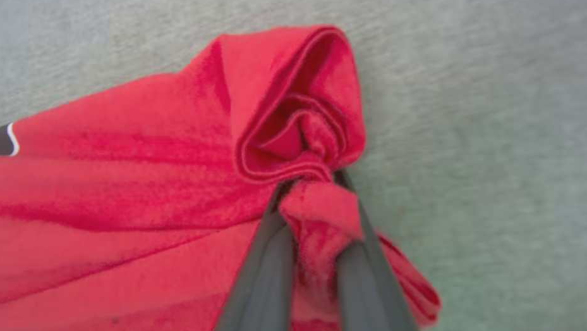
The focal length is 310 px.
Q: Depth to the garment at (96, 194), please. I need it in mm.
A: 119 mm
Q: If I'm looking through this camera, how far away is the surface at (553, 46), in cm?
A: 8.7 cm
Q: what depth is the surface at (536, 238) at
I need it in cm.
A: 9.1 cm
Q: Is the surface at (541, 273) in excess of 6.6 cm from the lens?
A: Yes
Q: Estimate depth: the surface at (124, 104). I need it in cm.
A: 11.4 cm
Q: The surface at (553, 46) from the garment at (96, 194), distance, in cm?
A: 16.4 cm
